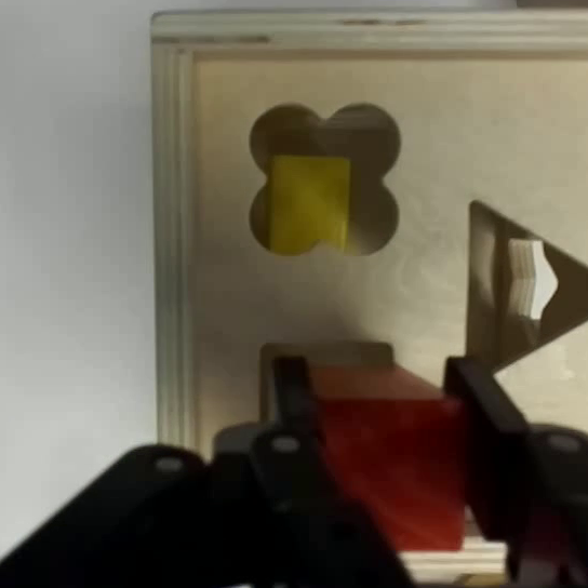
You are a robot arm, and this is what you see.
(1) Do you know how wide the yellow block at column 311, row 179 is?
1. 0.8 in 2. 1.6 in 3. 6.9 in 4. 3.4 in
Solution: 1
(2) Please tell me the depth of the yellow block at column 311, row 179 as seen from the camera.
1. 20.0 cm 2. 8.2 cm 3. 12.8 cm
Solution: 1
